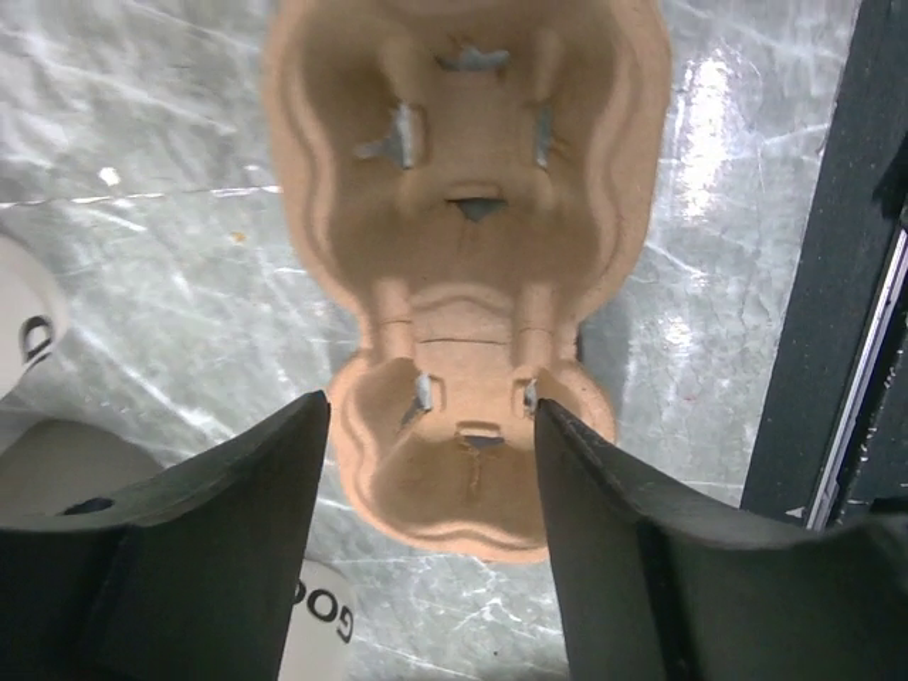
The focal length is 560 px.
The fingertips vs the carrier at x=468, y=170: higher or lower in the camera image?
Lower
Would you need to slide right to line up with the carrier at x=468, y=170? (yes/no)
Yes
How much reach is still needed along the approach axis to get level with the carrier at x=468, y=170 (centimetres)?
Roughly 8.6 centimetres
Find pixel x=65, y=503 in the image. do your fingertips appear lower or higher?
Higher
